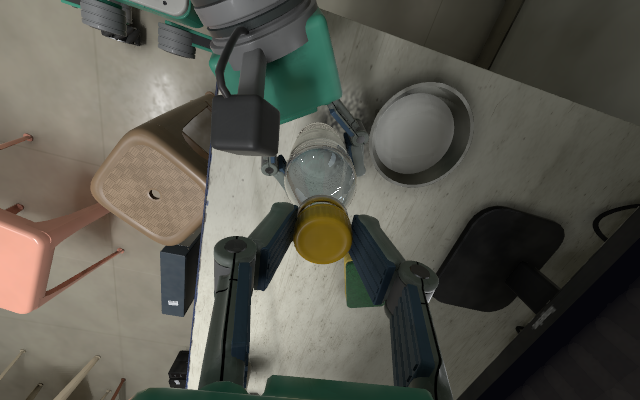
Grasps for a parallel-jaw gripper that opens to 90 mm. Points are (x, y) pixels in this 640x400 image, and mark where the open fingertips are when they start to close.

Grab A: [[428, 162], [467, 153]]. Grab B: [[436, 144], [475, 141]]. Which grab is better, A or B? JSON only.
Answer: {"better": "B", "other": "slips"}

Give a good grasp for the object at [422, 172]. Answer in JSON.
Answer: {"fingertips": [[432, 106], [449, 77]]}

